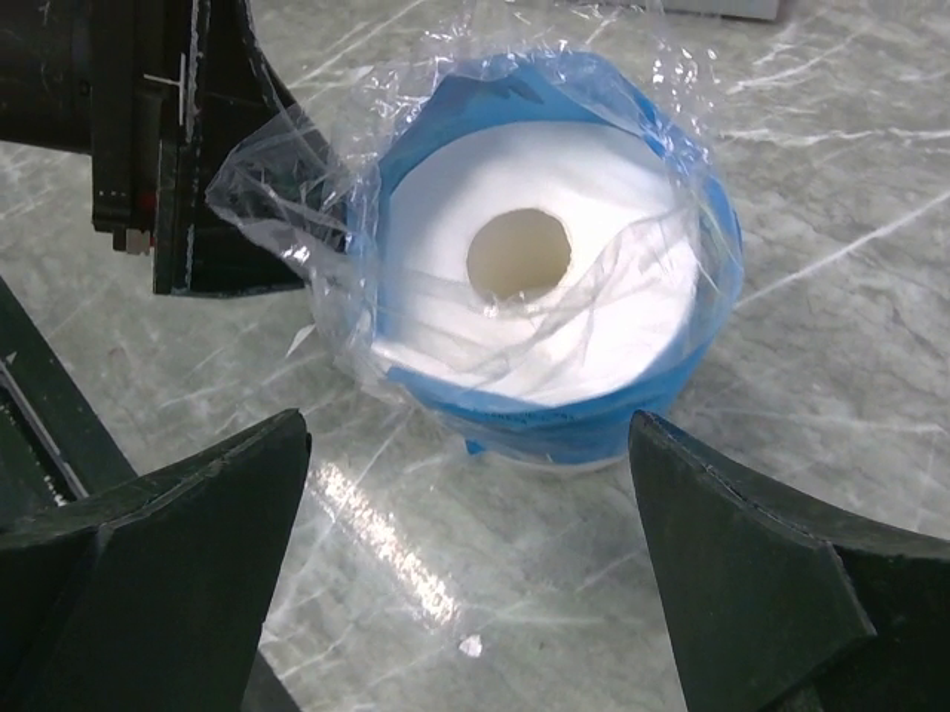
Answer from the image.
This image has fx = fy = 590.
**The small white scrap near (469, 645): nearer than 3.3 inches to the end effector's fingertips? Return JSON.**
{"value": false}

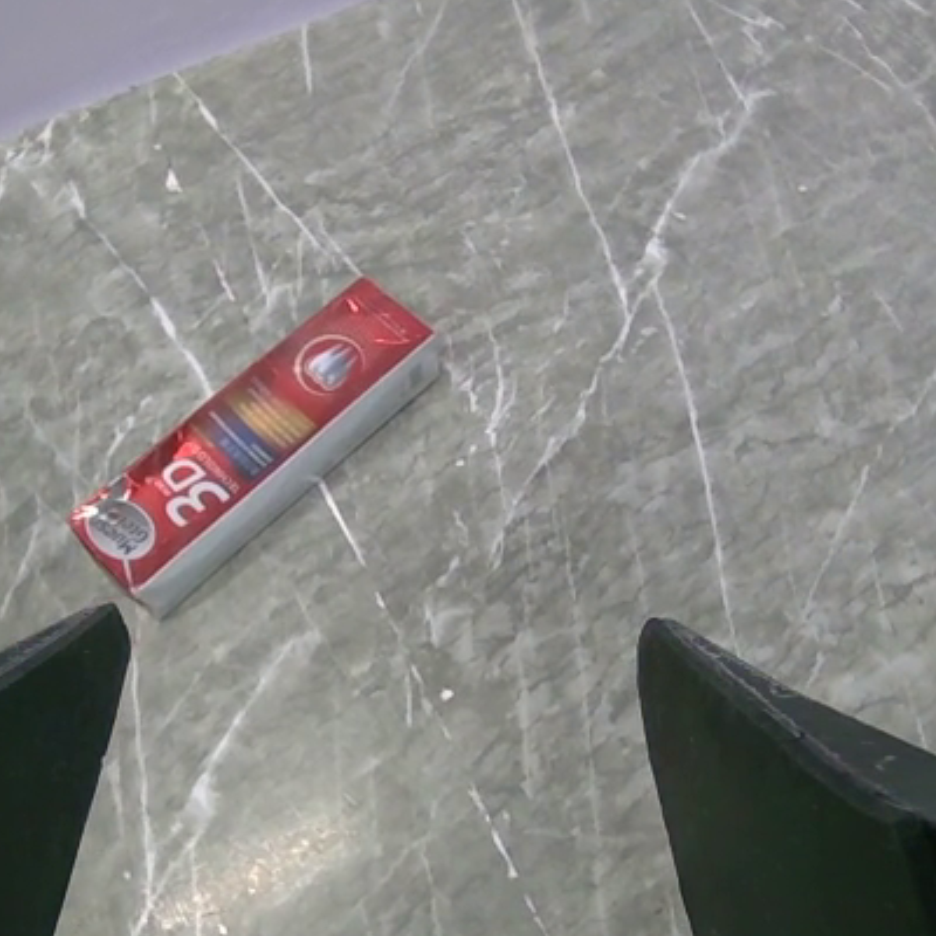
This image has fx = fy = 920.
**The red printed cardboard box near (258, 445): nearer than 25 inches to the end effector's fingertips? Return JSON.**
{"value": true}

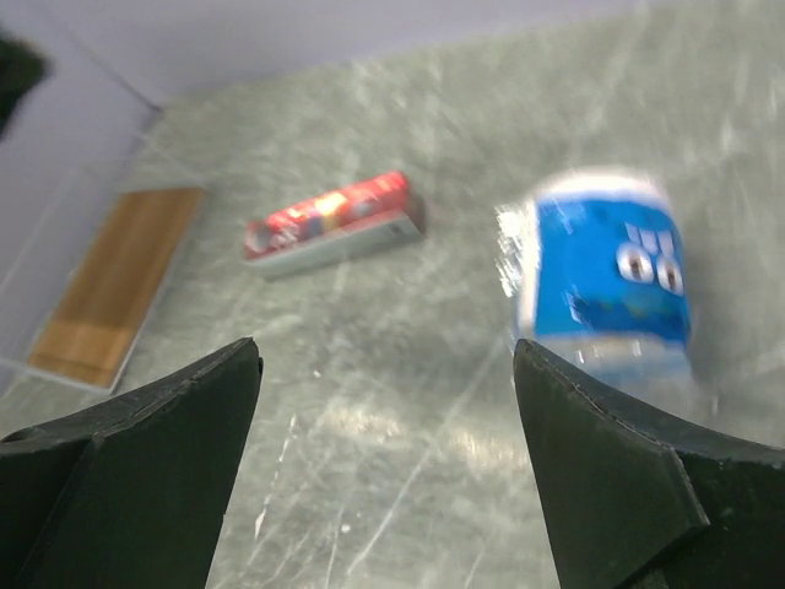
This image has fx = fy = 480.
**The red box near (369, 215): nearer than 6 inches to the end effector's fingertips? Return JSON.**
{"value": false}

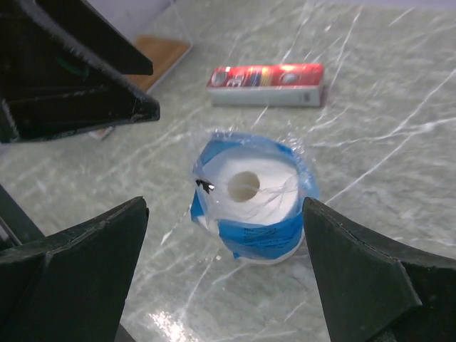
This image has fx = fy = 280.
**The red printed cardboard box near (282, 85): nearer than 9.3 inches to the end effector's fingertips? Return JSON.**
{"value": false}

